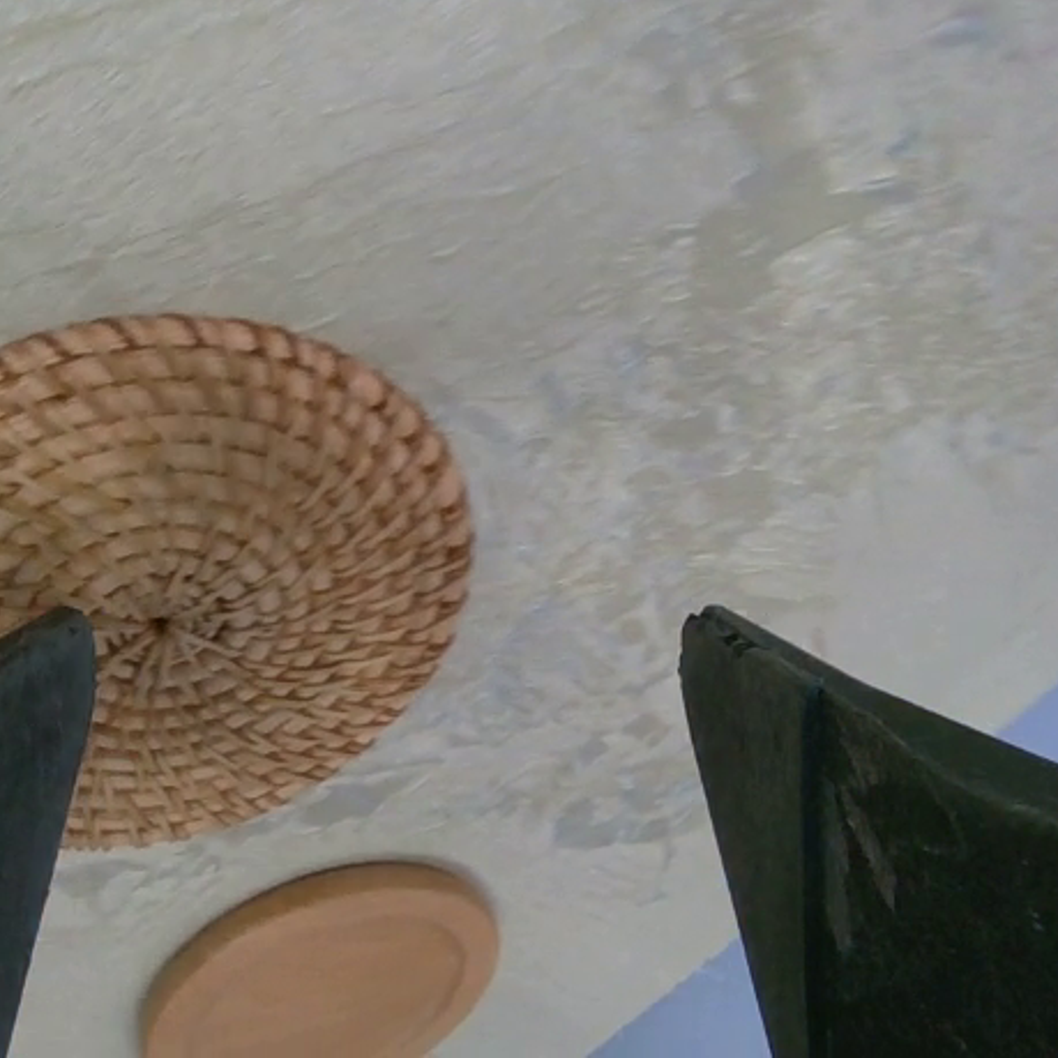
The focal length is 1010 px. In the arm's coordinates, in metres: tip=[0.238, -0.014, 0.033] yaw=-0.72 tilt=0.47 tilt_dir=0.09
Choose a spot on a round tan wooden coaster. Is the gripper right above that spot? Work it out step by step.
Round tan wooden coaster: at (339, 971)
Where the gripper would land: (342, 546)
Offset right in the picture ≈ -0.003 m
Offset up in the picture ≈ -0.125 m
Picture right, in the arm's axes = (cos(yaw), sin(yaw)) = (cos(-0.72), sin(-0.72)) = (0.752, -0.659)
Picture up, in the arm's axes = (-sin(yaw), cos(yaw)) = (0.659, 0.752)
Move = offset right × picture right + offset up × picture up = -0.003 × (0.752, -0.659) + (-0.125) × (0.659, 0.752) = (-0.085, -0.092) m
Goal = tip + move = (0.238, -0.014) + (-0.085, -0.092) = (0.153, -0.106) m
Length of the move = √((-0.085)² + (-0.092)²) = 0.125 m
Lined up (within 0.02 m)? 0.125 ≥ 0.02, so no
